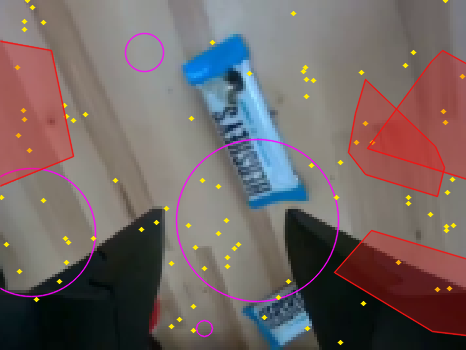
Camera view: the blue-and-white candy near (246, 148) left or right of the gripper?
Right!
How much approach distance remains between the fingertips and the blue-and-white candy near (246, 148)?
Roughly 0.069 metres ahead of the tips.
